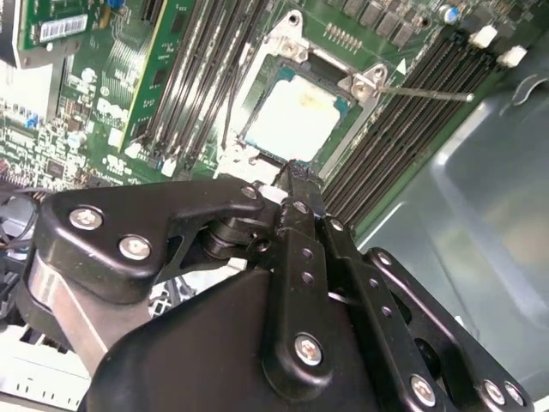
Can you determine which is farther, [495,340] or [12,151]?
[12,151]

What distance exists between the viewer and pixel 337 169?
22.8 centimetres

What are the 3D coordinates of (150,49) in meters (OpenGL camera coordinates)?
(-0.058, 0.073, -0.159)

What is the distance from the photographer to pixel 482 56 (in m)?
0.177

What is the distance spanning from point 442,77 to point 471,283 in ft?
0.372

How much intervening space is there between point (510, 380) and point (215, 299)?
79 mm

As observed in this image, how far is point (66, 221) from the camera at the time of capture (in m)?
0.066

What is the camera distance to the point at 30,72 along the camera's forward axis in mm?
191

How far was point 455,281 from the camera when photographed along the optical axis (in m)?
0.167

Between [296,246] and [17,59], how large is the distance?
0.430ft

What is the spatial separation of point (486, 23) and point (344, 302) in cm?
16.1

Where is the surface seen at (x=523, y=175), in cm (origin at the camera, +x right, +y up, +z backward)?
(11.9, 1.4, -16.0)

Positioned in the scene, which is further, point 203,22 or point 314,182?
point 203,22

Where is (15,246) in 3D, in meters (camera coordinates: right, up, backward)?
(-0.193, -0.032, -0.252)

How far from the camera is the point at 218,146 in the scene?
0.222 m

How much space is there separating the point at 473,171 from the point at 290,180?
0.114 meters

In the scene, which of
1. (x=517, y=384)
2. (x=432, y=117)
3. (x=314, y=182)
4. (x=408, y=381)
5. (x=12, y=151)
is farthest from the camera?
(x=12, y=151)

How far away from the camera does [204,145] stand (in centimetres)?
22.3

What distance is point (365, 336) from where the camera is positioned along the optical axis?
0.257ft

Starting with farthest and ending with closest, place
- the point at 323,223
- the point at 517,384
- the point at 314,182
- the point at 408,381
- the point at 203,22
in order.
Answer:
the point at 203,22 → the point at 314,182 → the point at 323,223 → the point at 517,384 → the point at 408,381

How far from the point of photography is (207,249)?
109 millimetres

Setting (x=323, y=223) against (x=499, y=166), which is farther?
(x=499, y=166)

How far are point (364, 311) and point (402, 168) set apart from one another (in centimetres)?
16.3
